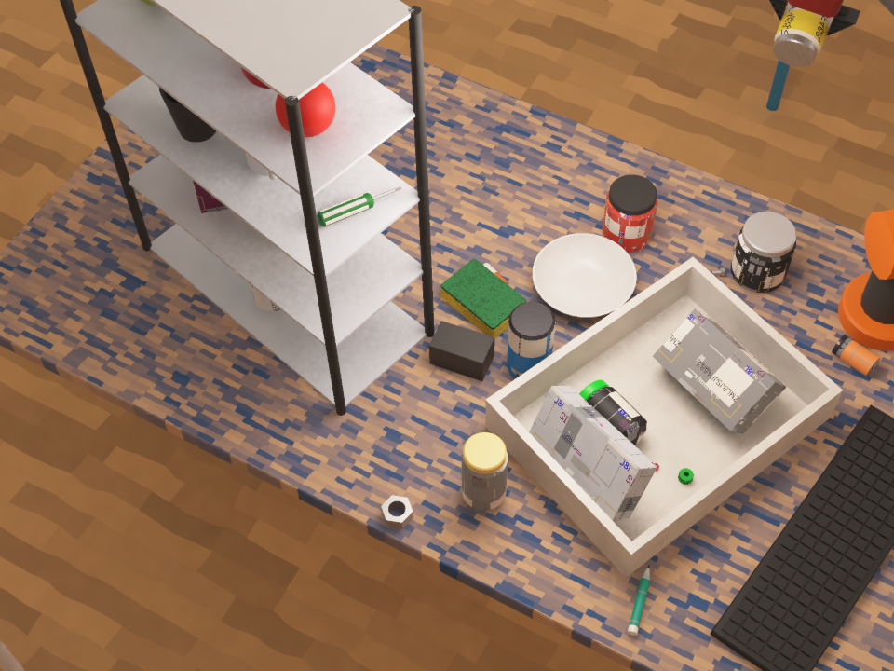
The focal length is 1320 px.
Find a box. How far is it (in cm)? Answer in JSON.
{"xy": [462, 350], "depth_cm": 192.9}
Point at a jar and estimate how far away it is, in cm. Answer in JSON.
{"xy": [484, 471], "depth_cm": 174.4}
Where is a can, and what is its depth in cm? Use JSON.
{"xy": [529, 336], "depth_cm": 185.6}
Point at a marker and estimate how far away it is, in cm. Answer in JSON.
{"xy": [639, 603], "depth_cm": 174.8}
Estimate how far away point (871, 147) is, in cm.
306.6
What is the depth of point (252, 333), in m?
2.01
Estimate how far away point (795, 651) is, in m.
1.70
